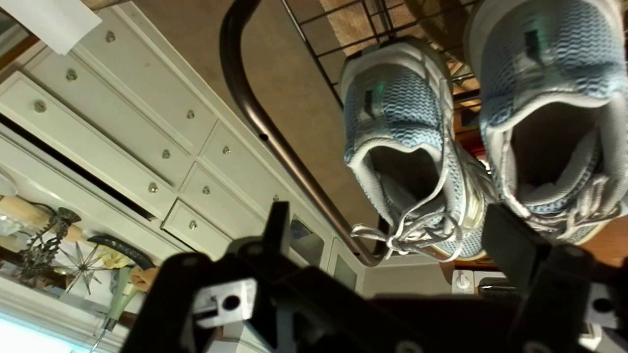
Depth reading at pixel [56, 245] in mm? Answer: 1246 mm
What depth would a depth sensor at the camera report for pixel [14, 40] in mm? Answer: 1151 mm
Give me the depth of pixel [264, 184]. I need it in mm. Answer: 2063 mm
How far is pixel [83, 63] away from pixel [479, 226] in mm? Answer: 1516 mm
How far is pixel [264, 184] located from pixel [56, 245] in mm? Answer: 1032 mm
